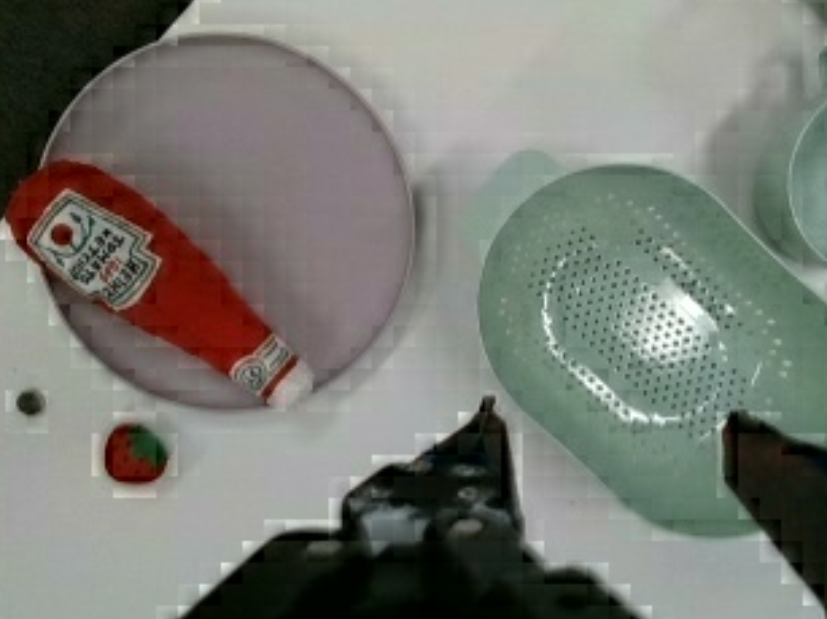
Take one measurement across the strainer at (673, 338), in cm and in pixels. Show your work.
Real size ≈ 16.9 cm
Endpoints: (568, 449), (761, 246)
Size in the image = √((761 - 568)² + (449 - 246)²) = 280 px
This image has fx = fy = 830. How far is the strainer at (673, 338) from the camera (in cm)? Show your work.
Distance from the camera = focal length · real size / size in the image = 830 · 16.9 / 280 = 50.1 cm
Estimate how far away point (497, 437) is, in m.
0.14
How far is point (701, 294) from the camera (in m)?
0.52
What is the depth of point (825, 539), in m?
0.14
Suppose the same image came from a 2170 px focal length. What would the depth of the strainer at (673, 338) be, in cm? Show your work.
Distance from the camera = focal length · real size / size in the image = 2170 · 16.9 / 280 = 131.0 cm
